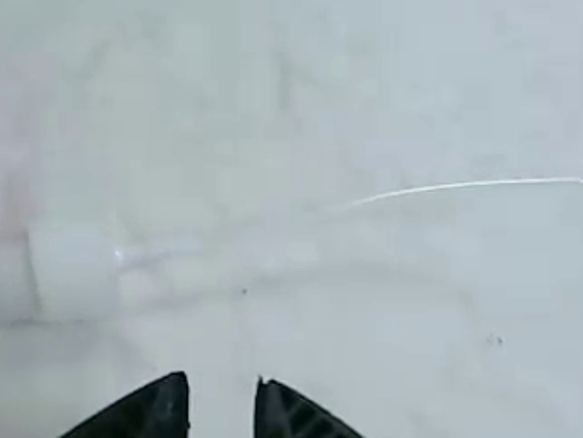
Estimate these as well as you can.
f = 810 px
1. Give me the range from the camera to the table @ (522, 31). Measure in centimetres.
~25.4 centimetres.
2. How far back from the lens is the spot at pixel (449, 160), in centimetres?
~22.7 centimetres.
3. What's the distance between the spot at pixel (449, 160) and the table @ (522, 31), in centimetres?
~5.4 centimetres.
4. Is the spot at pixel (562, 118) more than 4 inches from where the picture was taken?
Yes.
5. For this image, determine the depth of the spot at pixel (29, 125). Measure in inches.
~8.1 inches.
